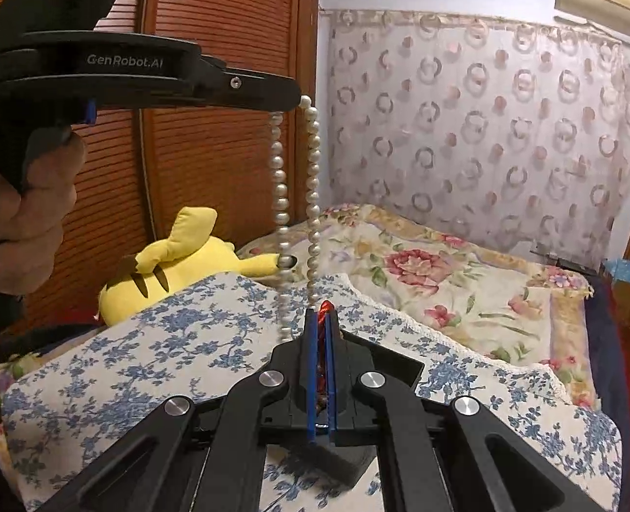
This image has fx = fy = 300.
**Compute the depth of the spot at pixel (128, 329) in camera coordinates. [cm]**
37.3

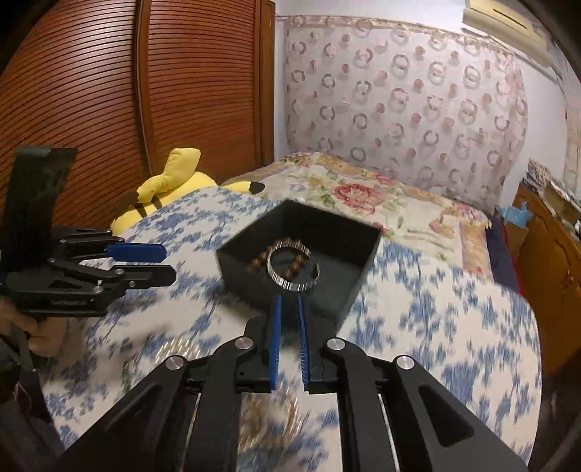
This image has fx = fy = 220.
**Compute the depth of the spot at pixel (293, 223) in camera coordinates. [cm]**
29.3

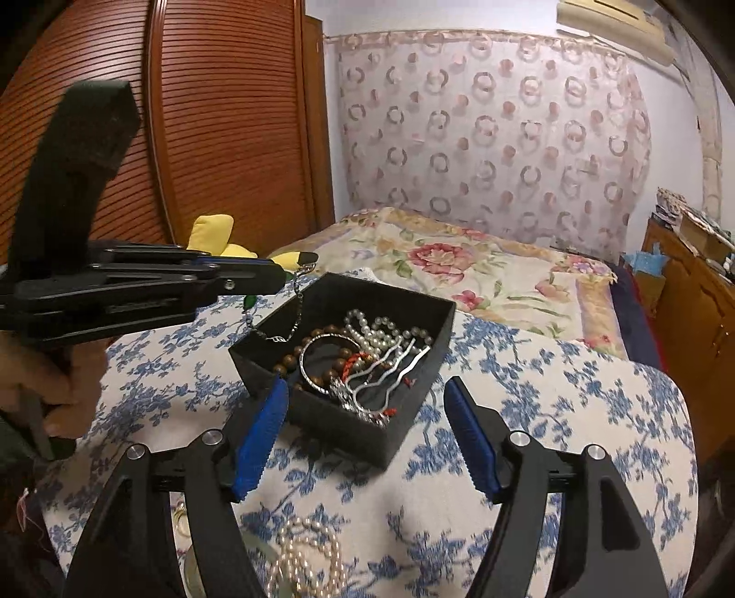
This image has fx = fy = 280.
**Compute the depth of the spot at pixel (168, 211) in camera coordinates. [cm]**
68.0

